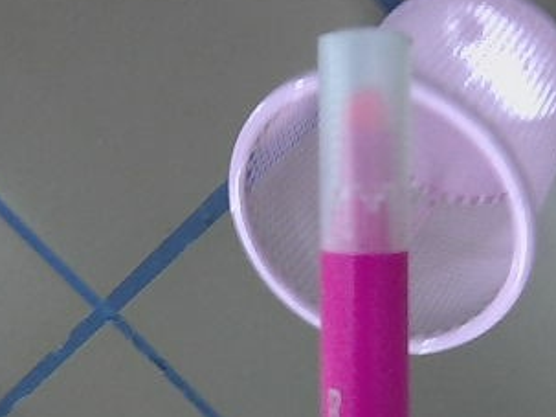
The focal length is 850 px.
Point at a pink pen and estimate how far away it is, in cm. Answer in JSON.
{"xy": [364, 63], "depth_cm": 13.6}
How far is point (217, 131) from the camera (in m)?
0.363
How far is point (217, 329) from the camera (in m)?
0.430
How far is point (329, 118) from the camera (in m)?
0.140
